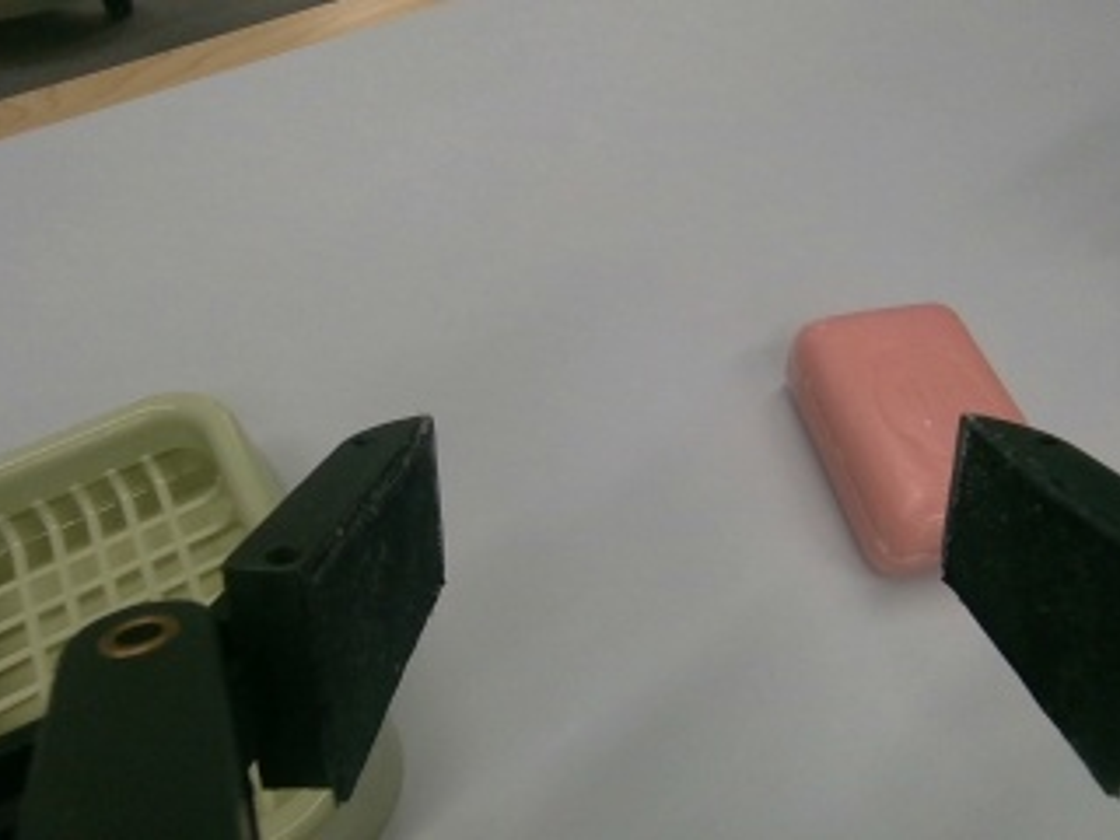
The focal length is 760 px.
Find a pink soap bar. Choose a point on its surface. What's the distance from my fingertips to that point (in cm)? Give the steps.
Where the fingertips would meet: at (681, 470), depth ≈ 11.4 cm
Pink soap bar: at (890, 376), depth ≈ 21.3 cm
Forward = object depth - fingertip depth = 21.3 - 11.4 = 9.9 cm
Right of the fingertips ≈ 6.7 cm
Down from the fingertips ≈ -2.0 cm
Total distance = √(forward² + right² + down²) = √(9.9² + 6.7² + (-2.0)²) = 12.1 cm
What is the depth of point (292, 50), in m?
0.35
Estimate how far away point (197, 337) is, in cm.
25.1
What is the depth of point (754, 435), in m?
0.23
